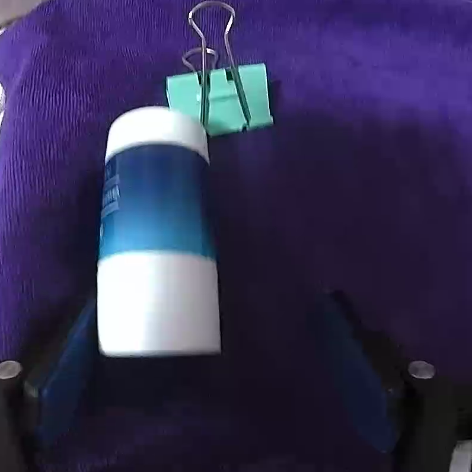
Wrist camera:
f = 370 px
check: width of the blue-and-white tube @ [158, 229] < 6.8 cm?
Yep
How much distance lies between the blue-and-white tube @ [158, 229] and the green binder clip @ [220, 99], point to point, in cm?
6.9 cm
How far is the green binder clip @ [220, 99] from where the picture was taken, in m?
0.143 m
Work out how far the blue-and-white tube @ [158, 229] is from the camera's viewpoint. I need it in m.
0.097 m
